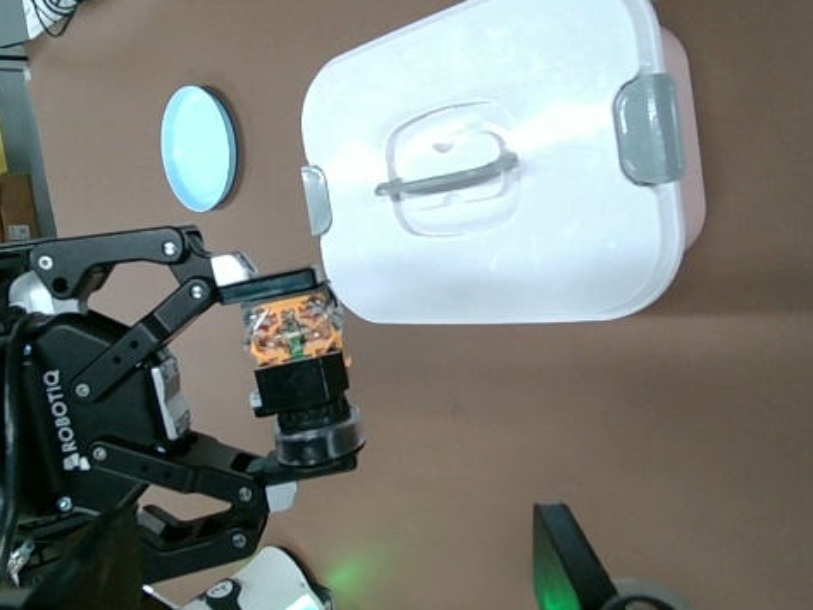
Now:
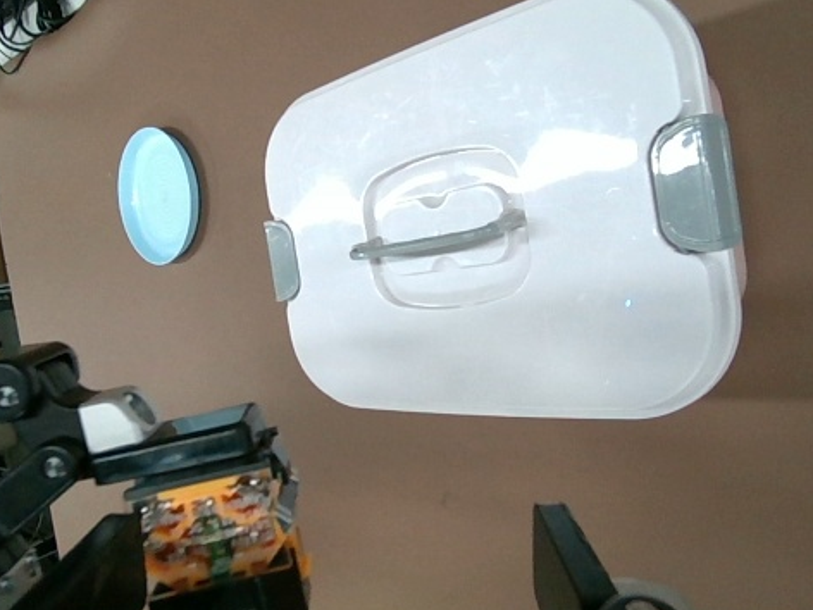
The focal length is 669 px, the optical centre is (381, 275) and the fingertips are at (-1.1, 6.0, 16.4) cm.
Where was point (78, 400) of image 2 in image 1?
[208, 255]
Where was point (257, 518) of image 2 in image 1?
[320, 322]
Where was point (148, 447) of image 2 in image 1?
[252, 282]
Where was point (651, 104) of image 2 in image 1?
[616, 66]
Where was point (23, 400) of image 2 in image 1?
[179, 251]
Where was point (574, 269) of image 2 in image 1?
[555, 200]
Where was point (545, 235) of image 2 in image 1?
[533, 173]
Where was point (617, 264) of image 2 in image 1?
[588, 195]
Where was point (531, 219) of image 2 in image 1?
[522, 160]
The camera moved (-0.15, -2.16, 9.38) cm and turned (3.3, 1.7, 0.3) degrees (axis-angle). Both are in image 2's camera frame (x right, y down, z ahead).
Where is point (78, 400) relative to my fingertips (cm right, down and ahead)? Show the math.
Match in image 1: (208, 255)
Lens distortion: small
With the camera's turn undone = (208, 255) rotated by (-3.3, -1.7, -0.3) degrees = (187, 295)
Disparity in x = 187 - 78 = 109 px
Pixels from centre = 187 - 381 = -194 px
Depth = (focal length * move right - pixels from centre * move ahead) / disparity = (669 * (-0.15) - (-194) * 9.38) / 109 = (-100.35 - (-1819.72)) / 109 = 1719.37 / 109 = 15.8 cm
Right of the camera = (x - centre x) * depth / focal length = (78 - 381) * 15.8 / 669 = -7.2 cm
Down from the camera = (y - centre y) * depth / focal length = (400 - 275) * 15.8 / 669 = 3.0 cm
Offset = (right, down, depth) - fingertips = (-7.2, 3.0, 15.8) - (-1.1, 6.0, 16.4) = (-6.1, -3.0, -0.6) cm
Is that point where the fingertips would close? no
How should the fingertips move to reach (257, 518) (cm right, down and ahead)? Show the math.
Match in image 1: (320, 322)
Lens distortion: small
With the camera's turn undone = (320, 322) rotated by (-3.3, -1.7, -0.3) degrees = (300, 362)
Disparity in y = 362 - 518 = -156 px
Pixels from centre = 362 - 275 = 87 px
Depth = (focal length * move down - pixels from centre * move ahead) / disparity = (669 * (-2.16) - 87 * 9.38) / (-156) = (-1445.04 - 816.06) / (-156) = -2261.1 / (-156) = 14.5 cm
Right of the camera = (x - centre x) * depth / focal length = (257 - 381) * 14.5 / 669 = -2.7 cm
Down from the camera = (y - centre y) * depth / focal length = (518 - 275) * 14.5 / 669 = 5.3 cm
Offset = (right, down, depth) - fingertips = (-2.7, 5.3, 14.5) - (-1.1, 6.0, 16.4) = (-1.6, -0.7, -1.9) cm
Is that point where the fingertips would close? yes
